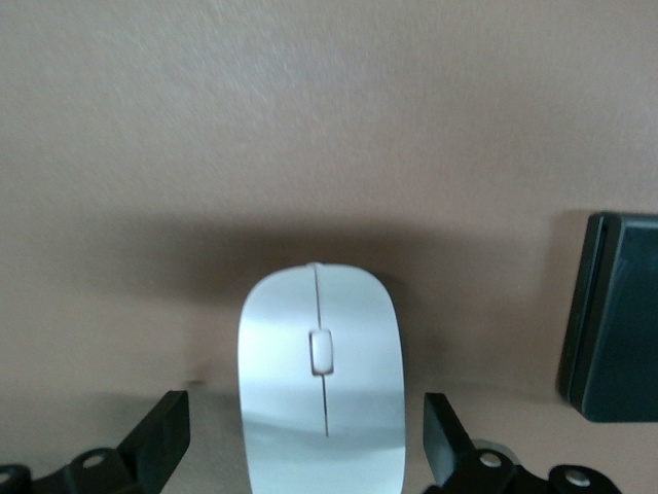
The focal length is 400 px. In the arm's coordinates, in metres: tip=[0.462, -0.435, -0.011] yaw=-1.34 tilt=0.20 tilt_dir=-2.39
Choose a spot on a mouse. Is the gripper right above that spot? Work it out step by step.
Mouse: at (320, 380)
Going straight down, the gripper lands at: (307, 402)
Offset right in the image ~ 0.005 m
Offset up in the image ~ 0.025 m
Image right, in the arm's axes = (cos(yaw), sin(yaw)) = (cos(-1.34), sin(-1.34)) = (0.229, -0.973)
Image up, in the arm's axes = (-sin(yaw), cos(yaw)) = (0.973, 0.229)
Move = offset right * image right + offset up * image up = 0.005 * (0.229, -0.973) + 0.025 * (0.973, 0.229) = (0.025, 0.001) m
Target = tip + move = (0.462, -0.435) + (0.025, 0.001) = (0.487, -0.434) m
Distance to move = sqrt(0.025**2 + 0.001**2) = 0.025 m
Lined up (within 0.02 m)? 0.025 >= 0.02, so no
